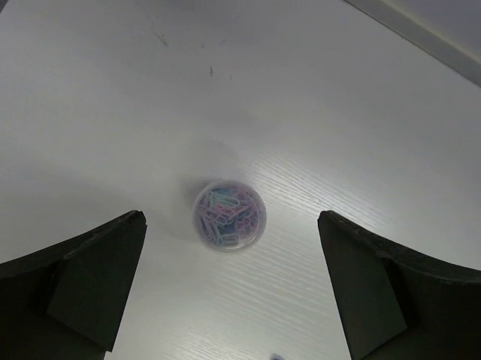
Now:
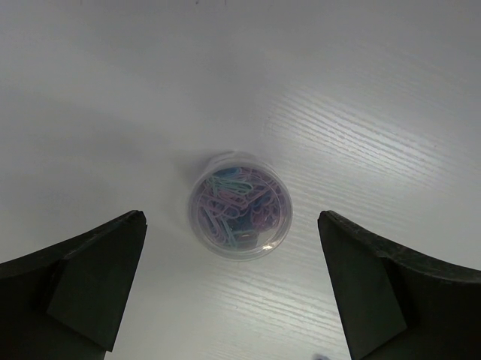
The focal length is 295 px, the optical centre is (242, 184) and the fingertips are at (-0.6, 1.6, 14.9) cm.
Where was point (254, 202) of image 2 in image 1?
[238, 215]
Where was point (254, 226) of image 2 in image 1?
[237, 231]
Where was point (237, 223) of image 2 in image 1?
[224, 230]
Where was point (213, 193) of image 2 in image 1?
[209, 205]
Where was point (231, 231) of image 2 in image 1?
[219, 234]
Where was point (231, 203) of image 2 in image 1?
[222, 213]
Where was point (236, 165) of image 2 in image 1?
[229, 184]
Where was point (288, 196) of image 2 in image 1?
[265, 211]
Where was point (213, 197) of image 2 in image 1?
[209, 208]
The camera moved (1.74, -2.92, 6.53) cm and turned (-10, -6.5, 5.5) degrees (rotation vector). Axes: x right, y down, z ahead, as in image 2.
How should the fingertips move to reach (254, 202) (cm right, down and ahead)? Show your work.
In image 1: (238, 215)
Lens distortion: small
With the camera's turn undone = (238, 215) rotated by (10, 6.5, -5.5) degrees = (272, 162)
Disparity in y = 162 - 202 = -40 px
Pixels from centre = 162 - 184 = -22 px
Depth = (focal length · move down - pixels from centre · move ahead) / disparity = (295 · (-2.92) - (-22) · 6.53) / (-40) = (-861.4 - (-143.66)) / (-40) = -717.74 / (-40) = 17.9 cm
Right of the camera = (x - centre x) · depth / focal length = (254 - 242) · 17.9 / 295 = 0.7 cm
Down from the camera = (y - centre y) · depth / focal length = (202 - 184) · 17.9 / 295 = 1.1 cm
Offset = (right, down, depth) - fingertips = (0.7, 1.1, 17.9) - (-0.6, 1.6, 14.9) = (1.3, -0.5, 3.0) cm
Would the fingertips close on that exact spot? no
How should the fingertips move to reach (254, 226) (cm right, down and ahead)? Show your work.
In image 1: (237, 231)
Lens distortion: small
With the camera's turn undone = (237, 231) rotated by (10, 6.5, -5.5) degrees = (272, 178)
Disparity in y = 178 - 226 = -48 px
Pixels from centre = 178 - 184 = -6 px
Depth = (focal length · move down - pixels from centre · move ahead) / disparity = (295 · (-2.92) - (-6) · 6.53) / (-48) = (-861.4 - (-39.18)) / (-48) = -822.22 / (-48) = 17.1 cm
Right of the camera = (x - centre x) · depth / focal length = (254 - 242) · 17.1 / 295 = 0.7 cm
Down from the camera = (y - centre y) · depth / focal length = (226 - 184) · 17.1 / 295 = 2.4 cm
Offset = (right, down, depth) - fingertips = (0.7, 2.4, 17.1) - (-0.6, 1.6, 14.9) = (1.3, 0.8, 2.2) cm
Would the fingertips close on that exact spot? no
